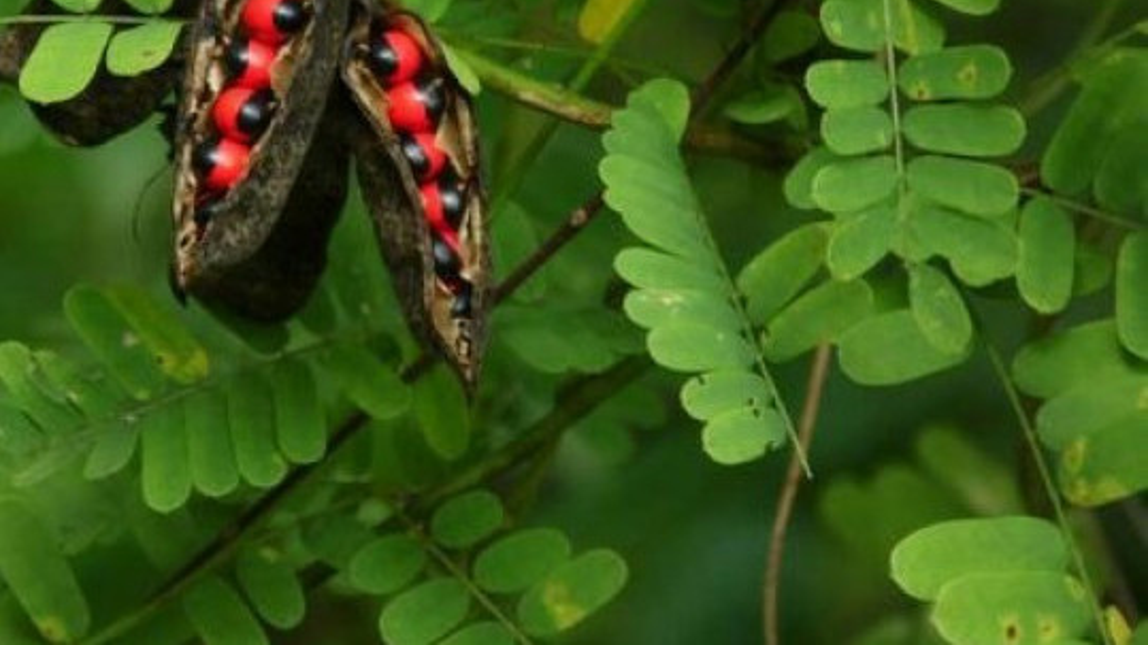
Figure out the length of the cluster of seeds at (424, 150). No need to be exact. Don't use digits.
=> two centimetres
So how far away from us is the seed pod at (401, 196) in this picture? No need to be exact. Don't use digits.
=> thirty-three centimetres
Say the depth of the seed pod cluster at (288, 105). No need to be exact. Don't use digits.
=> thirty-two centimetres
